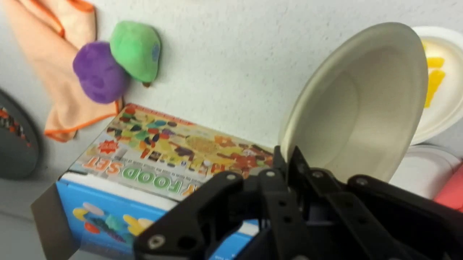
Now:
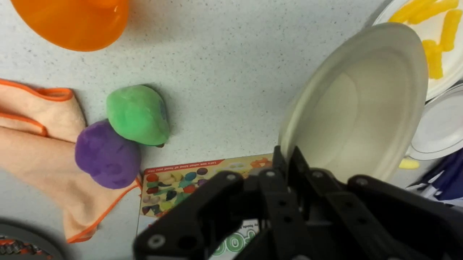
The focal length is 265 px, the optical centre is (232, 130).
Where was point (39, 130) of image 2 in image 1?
[59, 30]
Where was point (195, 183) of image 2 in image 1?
[160, 129]
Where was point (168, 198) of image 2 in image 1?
[132, 129]
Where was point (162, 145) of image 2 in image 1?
[147, 85]
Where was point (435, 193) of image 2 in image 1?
hidden
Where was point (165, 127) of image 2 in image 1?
[152, 68]
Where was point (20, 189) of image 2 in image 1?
[28, 75]
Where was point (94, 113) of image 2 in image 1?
[105, 34]
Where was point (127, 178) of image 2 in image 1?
[106, 96]
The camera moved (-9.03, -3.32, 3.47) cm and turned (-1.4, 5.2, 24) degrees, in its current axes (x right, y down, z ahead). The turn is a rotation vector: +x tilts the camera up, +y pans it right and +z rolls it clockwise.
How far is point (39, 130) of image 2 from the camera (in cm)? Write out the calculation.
Same point in image 1: (59, 30)
Lens distortion: small
With the camera's turn undone = (59, 30) rotated by (1.4, -5.2, -24) degrees = (-8, 106)
Parallax in x = -8 − 39 = -47 px
Pixels from centre = -8 − 232 = -240 px
Depth = (focal length × move right − pixels from centre × move ahead) / parallax = (265 × (-9.03) − (-240) × 3.47) / (-47) = (-2392.95 − (-832.8)) / (-47) = -1560.15 / (-47) = 33.2 cm
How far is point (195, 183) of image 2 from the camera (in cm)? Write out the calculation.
Same point in image 1: (160, 129)
Lens distortion: small
With the camera's turn undone = (160, 129) rotated by (1.4, -5.2, -24) degrees = (139, 158)
Parallax in x = 139 − 195 = -56 px
Pixels from centre = 139 − 232 = -93 px
Depth = (focal length × move right − pixels from centre × move ahead) / parallax = (265 × (-9.03) − (-93) × 3.47) / (-56) = (-2392.95 − (-322.71)) / (-56) = -2070.24 / (-56) = 37.0 cm
